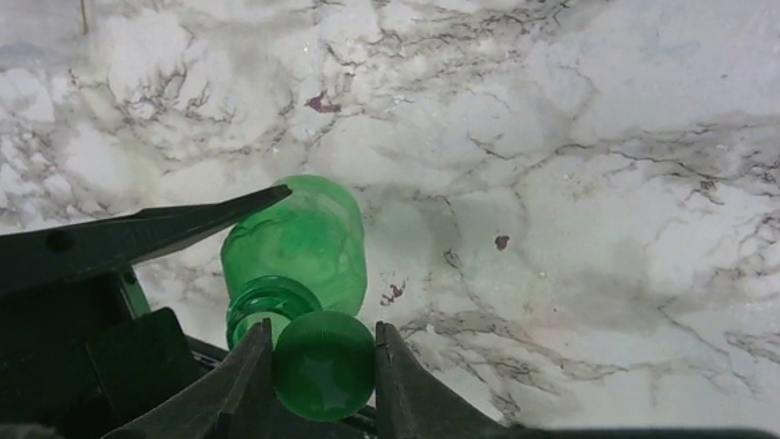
Relative to the line the gripper points along, is the green bottle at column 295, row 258 at most 50 mm off?

yes

Image-space vertical direction needed to move the green bottle onto the dark green cap at column 325, row 350: up or down?

down

